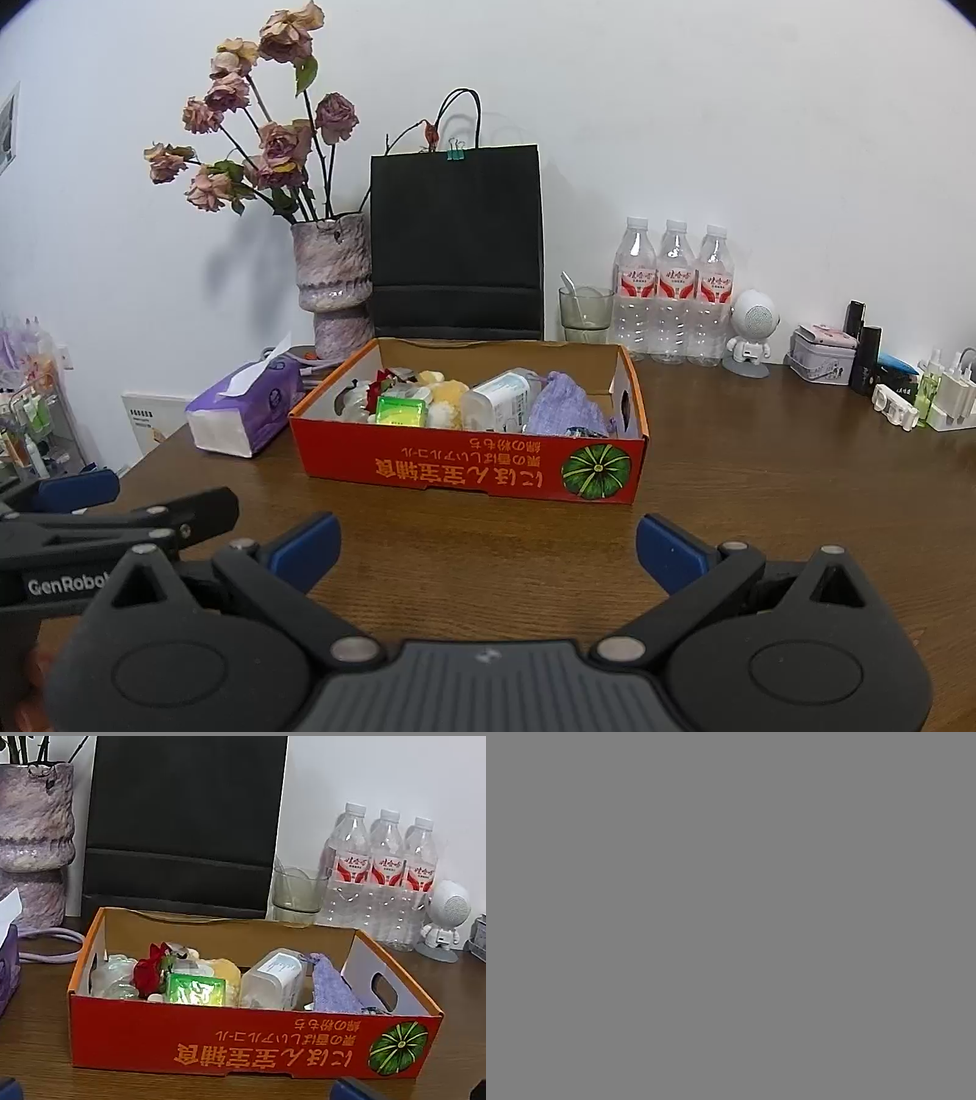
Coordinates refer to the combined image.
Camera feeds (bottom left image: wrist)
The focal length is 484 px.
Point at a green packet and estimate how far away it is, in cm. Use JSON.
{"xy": [195, 992], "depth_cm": 39.5}
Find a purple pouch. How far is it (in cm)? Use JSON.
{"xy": [332, 982], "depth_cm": 48.1}
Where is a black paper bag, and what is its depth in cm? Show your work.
Pixel: (184, 814)
Endpoints: (88, 808), (277, 827)
Size in pixels = √((277 - 88)² + (827 - 808)²) = 190 px
Actual size ≈ 24.5 cm
Depth = focal length × actual size / size in pixels = 484 × 24.5 / 190 = 62.4 cm
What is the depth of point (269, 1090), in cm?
38.3
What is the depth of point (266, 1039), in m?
0.377
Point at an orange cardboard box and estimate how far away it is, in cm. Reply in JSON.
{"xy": [245, 1050], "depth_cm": 38.1}
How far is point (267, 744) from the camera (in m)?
0.563
